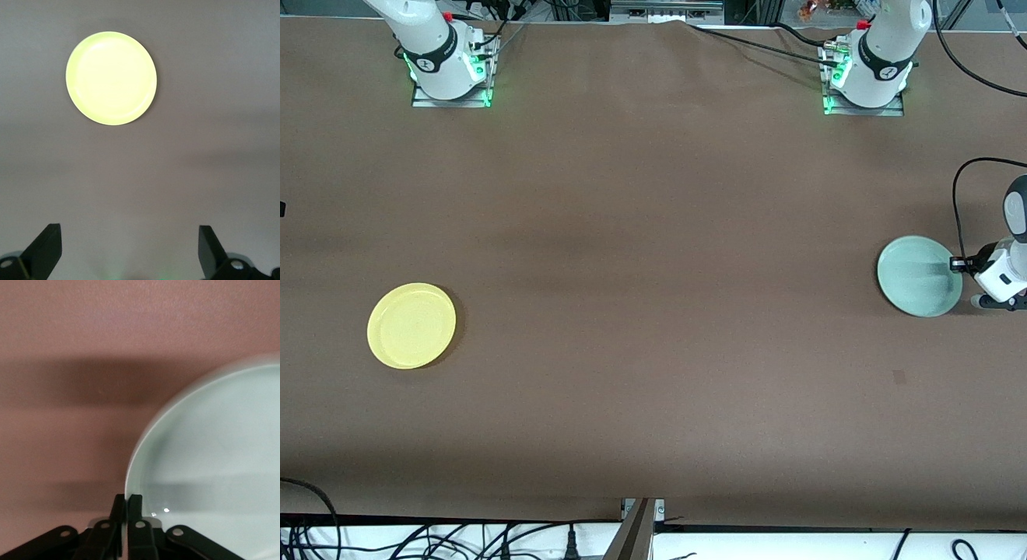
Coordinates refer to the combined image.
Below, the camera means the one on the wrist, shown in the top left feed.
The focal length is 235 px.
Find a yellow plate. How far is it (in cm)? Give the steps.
Position in the image: (110, 78)
Edge pixels: (111, 31), (111, 125)
Span in the image = 125 - 31 = 94 px
Actual span ≈ 18.8 cm
Depth = focal length * actual span / span in the image = 235 * 18.8 / 94 = 47.0 cm
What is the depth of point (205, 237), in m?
0.130
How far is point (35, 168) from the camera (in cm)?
56.1
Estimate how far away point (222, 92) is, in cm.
49.9
